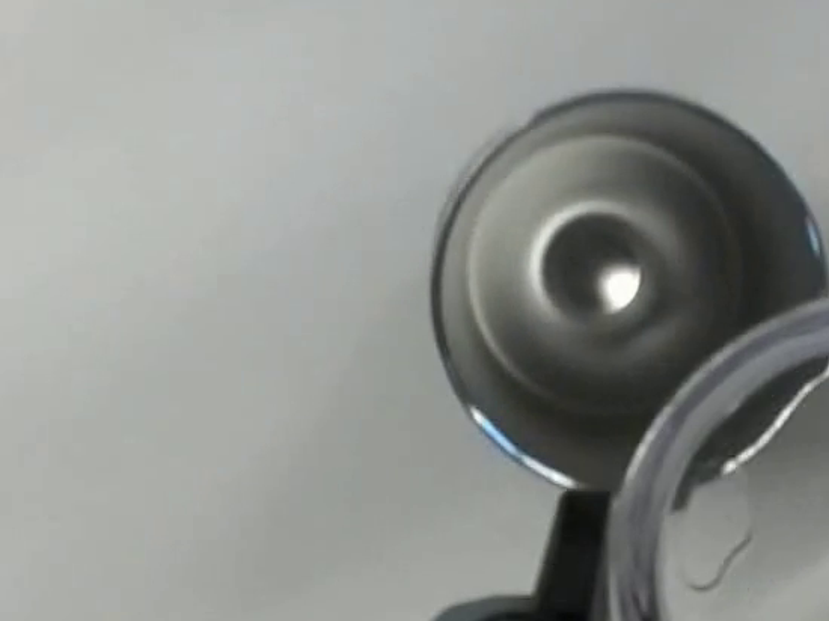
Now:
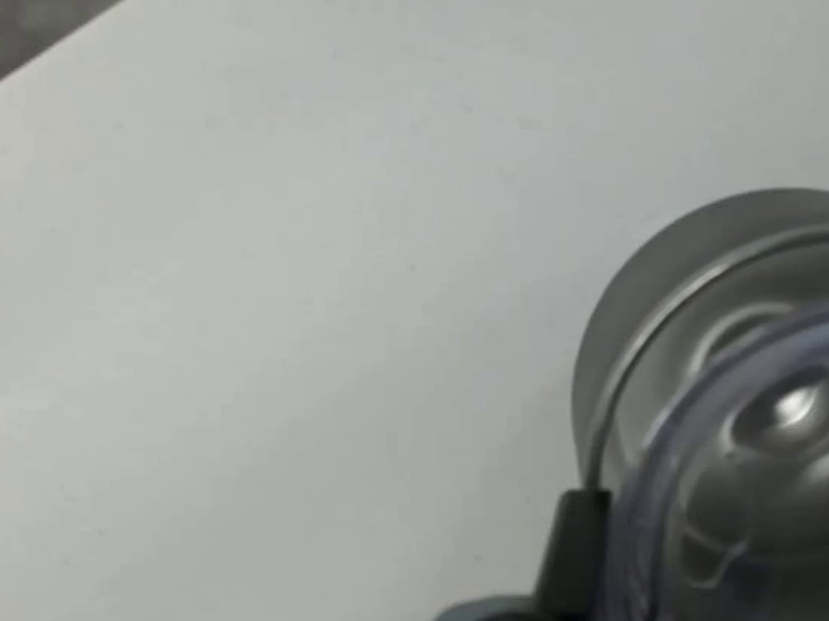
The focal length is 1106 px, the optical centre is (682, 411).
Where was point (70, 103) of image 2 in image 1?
[0, 13]
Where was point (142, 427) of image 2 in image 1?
[55, 301]
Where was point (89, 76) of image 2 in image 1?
out of view
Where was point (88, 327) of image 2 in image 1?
[8, 211]
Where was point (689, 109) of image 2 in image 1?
[541, 46]
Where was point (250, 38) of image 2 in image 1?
out of view
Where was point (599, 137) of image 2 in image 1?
[464, 66]
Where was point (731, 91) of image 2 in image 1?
[576, 33]
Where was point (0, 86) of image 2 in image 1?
out of view
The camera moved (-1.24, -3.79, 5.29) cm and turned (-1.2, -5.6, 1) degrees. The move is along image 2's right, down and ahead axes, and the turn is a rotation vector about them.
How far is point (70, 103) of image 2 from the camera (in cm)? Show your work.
In image 1: (0, 13)
Lens distortion: small
Without the rotation = (0, 13) rotated by (1.2, 5.6, -1) degrees = (130, 19)
Shift in y = 19 - 103 = -84 px
Pixels from centre = 19 - 411 = -392 px
Depth = (focal length × move down - pixels from centre × move ahead) / shift = (1106 × (-3.79) - (-392) × 5.29) / (-84) = (-4191.74 - (-2073.68)) / (-84) = -2118.06 / (-84) = 25.2 cm
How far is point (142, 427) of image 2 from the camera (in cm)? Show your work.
In image 1: (55, 301)
Lens distortion: small
Without the rotation = (55, 301) rotated by (1.2, 5.6, -1) degrees = (188, 293)
Shift in y = 293 - 427 = -134 px
Pixels from centre = 293 - 411 = -118 px
Depth = (focal length × move down - pixels from centre × move ahead) / shift = (1106 × (-3.79) - (-118) × 5.29) / (-134) = (-4191.74 - (-624.22)) / (-134) = -3567.52 / (-134) = 26.6 cm
